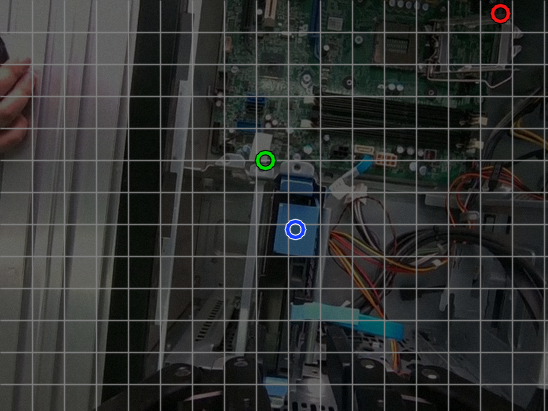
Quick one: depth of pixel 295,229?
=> 17.5 centimetres
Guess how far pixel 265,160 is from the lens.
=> 25.1 centimetres
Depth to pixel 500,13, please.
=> 30.0 centimetres
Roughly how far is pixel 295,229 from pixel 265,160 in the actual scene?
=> 9.1 centimetres
